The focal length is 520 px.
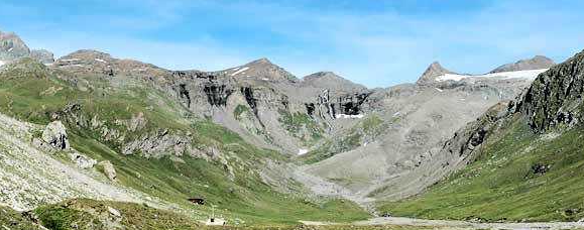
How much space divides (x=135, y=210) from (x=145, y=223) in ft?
11.8

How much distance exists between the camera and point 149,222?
212ft

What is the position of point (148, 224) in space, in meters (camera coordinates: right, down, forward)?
(-17.95, 13.69, 63.87)

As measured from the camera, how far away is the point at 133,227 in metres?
59.9

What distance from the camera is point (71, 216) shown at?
188 ft

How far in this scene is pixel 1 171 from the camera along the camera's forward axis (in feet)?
248

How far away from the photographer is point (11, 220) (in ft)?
145

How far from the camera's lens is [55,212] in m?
57.1

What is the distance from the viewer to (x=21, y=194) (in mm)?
71388

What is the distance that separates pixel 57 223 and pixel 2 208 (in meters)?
9.48

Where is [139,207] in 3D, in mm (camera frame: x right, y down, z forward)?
(-20523, 12409, 68652)

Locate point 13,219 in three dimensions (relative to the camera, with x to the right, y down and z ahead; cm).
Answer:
(-2487, 931, 4463)

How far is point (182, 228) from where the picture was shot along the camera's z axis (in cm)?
6739

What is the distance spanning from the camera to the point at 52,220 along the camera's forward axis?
182ft
